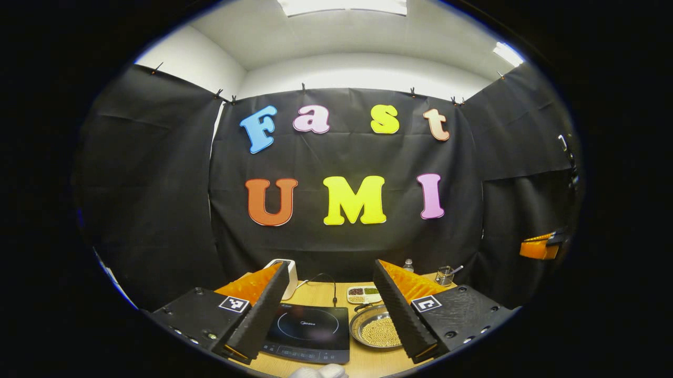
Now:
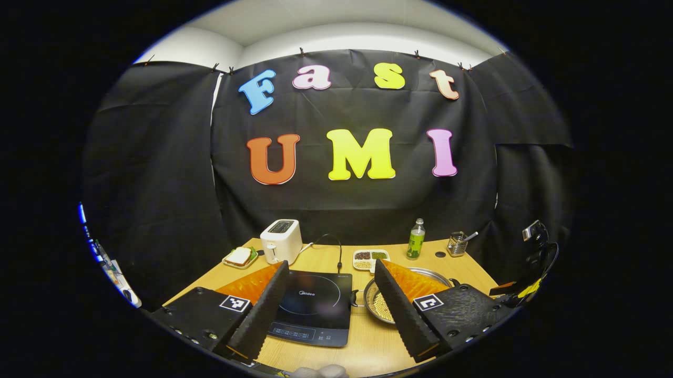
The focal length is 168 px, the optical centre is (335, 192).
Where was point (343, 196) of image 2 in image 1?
[337, 238]
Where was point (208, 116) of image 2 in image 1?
[209, 148]
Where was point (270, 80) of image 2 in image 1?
[271, 117]
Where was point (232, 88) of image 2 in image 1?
[233, 121]
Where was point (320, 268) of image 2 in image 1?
[317, 302]
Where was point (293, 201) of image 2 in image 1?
[289, 243]
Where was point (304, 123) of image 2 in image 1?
[302, 167]
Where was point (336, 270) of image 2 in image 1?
[332, 304]
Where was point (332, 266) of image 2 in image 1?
[327, 301]
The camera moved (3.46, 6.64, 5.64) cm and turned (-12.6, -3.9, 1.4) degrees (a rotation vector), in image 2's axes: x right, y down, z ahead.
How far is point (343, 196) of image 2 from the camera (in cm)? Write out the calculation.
Same point in image 1: (337, 238)
Lens distortion: too large to triangulate
Estimated depth ≈ 83.5 cm
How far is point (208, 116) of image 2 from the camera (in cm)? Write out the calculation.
Same point in image 1: (209, 148)
Lens distortion: too large to triangulate
Estimated depth ≈ 74.1 cm
